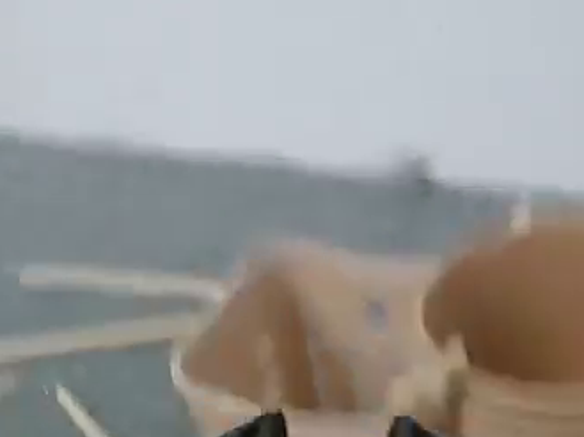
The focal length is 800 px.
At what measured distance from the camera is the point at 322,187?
60.0cm

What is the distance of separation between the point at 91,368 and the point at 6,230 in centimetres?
19.6

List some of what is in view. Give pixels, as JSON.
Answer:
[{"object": "basket", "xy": [288, 317]}]

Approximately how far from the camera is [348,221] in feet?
1.84

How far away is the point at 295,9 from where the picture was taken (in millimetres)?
581

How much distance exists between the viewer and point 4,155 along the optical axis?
0.74 meters

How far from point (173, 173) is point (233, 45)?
0.370ft

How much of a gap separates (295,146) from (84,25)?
0.649 ft

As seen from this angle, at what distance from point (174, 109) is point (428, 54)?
23.2 cm

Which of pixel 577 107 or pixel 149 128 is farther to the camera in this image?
pixel 149 128

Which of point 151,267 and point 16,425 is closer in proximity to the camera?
point 16,425

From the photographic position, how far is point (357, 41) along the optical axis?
1.883ft

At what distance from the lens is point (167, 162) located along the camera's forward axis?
0.67 metres

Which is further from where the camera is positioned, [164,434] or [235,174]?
[235,174]

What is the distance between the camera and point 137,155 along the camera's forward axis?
690 millimetres

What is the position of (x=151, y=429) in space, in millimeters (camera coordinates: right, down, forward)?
(-77, 116, 441)

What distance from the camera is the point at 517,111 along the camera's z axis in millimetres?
552

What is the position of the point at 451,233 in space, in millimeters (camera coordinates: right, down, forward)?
(106, 10, 530)
